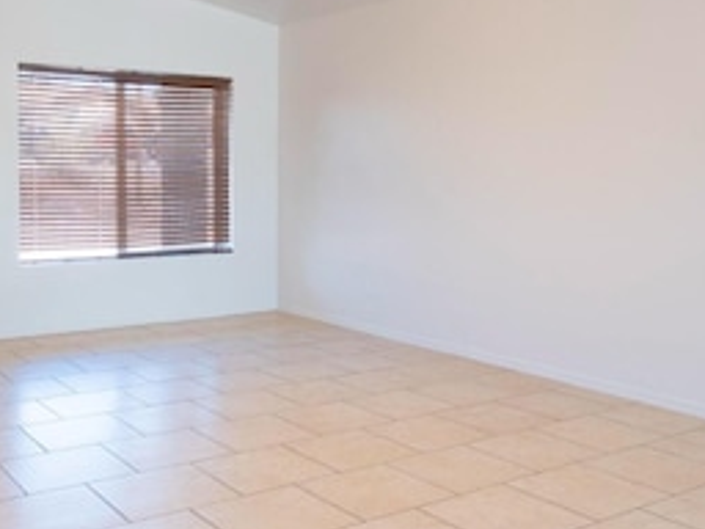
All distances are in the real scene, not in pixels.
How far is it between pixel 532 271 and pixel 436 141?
1.12m

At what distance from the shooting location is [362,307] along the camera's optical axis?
637cm

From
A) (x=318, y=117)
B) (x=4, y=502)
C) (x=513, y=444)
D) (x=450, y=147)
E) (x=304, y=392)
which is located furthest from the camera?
(x=318, y=117)

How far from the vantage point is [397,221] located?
596 cm

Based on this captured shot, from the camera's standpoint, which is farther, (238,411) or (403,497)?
(238,411)

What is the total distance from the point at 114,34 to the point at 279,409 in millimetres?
3242

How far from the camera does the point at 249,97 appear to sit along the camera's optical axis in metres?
6.76

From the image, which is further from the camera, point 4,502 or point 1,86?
point 1,86

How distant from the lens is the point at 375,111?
6.05 metres

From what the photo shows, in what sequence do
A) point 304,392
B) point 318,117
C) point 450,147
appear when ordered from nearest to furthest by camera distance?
point 304,392 < point 450,147 < point 318,117

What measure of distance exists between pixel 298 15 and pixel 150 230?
6.89ft

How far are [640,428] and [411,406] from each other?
3.61 feet

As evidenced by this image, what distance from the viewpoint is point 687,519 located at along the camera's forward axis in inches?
126

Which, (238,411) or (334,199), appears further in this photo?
(334,199)

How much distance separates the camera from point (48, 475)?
3.27 meters

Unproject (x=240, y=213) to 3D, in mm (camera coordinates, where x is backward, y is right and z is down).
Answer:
(-6846, -964, -438)

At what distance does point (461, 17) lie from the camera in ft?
17.5

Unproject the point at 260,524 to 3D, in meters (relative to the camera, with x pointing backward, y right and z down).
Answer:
(-2.93, -0.34, 0.91)

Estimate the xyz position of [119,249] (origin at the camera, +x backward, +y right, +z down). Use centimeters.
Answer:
(-619, -182, -12)

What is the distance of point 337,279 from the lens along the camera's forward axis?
6570mm

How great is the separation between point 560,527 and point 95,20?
15.2ft

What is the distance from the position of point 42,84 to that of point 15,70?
23 centimetres

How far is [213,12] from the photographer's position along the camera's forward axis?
252 inches
